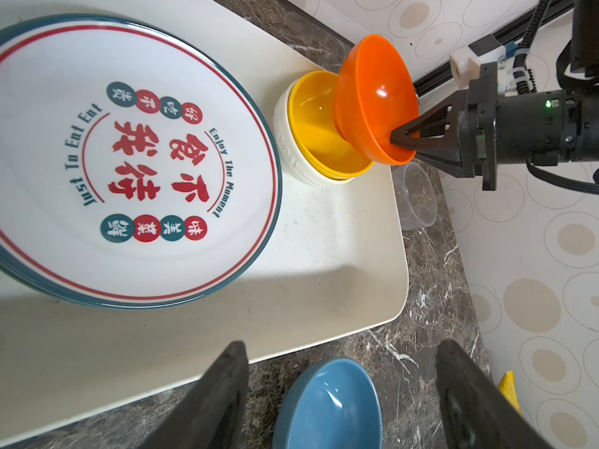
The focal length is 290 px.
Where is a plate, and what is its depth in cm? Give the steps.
Location: (109, 176)
Endpoints: (107, 16), (107, 307)
Span in pixels = 307 - 16 = 291 px
True span ≈ 18.6 cm
Distance = focal length · true span / span in pixels = 290 · 18.6 / 291 = 18.5 cm
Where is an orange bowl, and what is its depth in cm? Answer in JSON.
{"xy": [375, 103], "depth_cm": 30.4}
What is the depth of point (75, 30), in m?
0.192
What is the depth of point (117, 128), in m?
0.207
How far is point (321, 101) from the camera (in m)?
0.323
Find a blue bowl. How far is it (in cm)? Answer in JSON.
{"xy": [329, 417], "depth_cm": 29.0}
